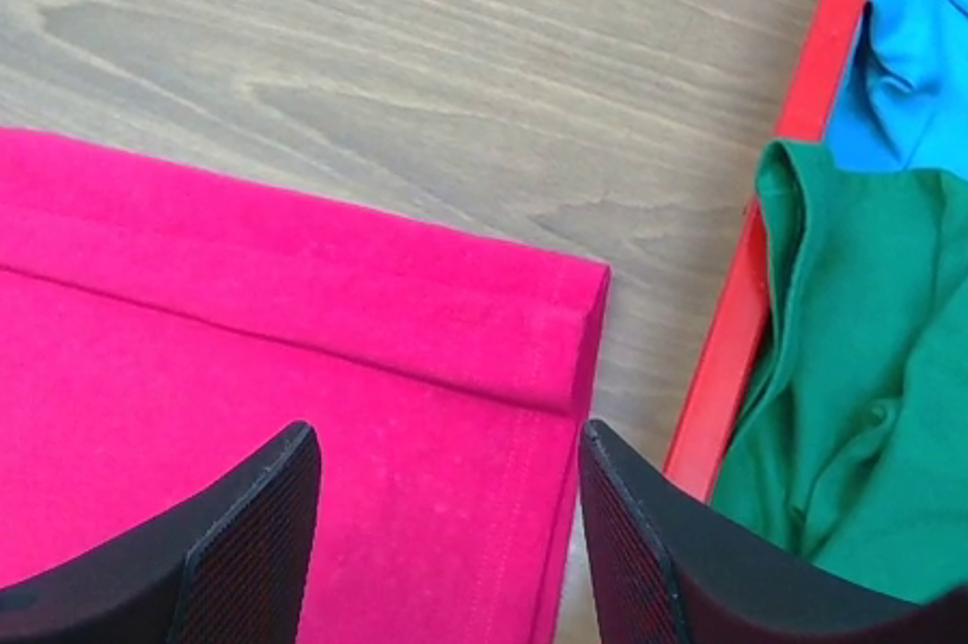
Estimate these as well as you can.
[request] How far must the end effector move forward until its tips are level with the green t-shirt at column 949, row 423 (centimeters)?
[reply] 4.5 cm
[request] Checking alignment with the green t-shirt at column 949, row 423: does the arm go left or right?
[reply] Right
